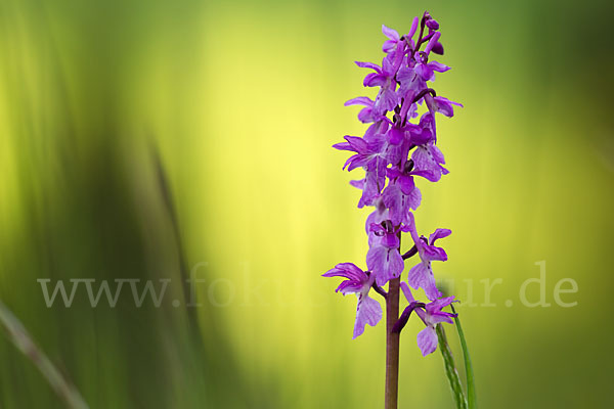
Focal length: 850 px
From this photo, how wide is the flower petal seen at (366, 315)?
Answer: Approximately 0.007 meters.
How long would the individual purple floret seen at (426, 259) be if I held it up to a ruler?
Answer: Approximately 0.023 meters.
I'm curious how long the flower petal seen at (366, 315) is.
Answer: Approximately 0.011 meters.
